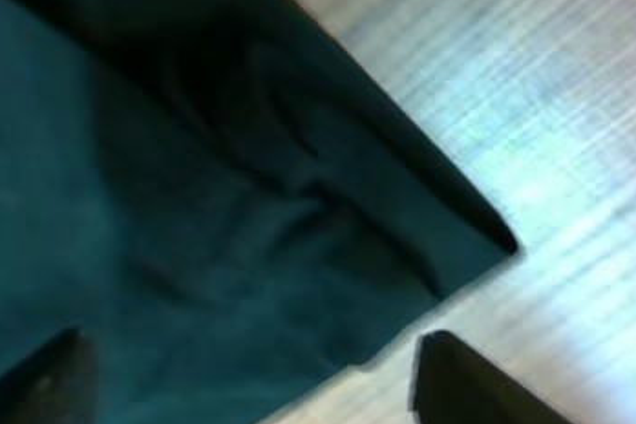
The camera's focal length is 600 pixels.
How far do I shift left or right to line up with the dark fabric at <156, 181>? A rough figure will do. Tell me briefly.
About 3 cm left, I think.
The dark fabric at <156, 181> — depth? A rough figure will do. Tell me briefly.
Roughly 17 cm from the viewpoint.
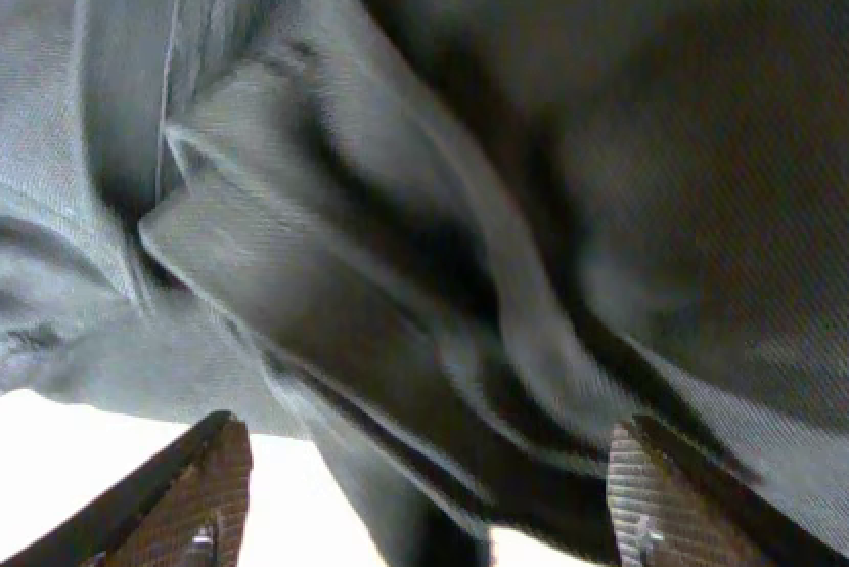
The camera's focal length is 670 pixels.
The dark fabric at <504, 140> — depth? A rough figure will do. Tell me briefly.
Roughly 12 cm from the viewpoint.
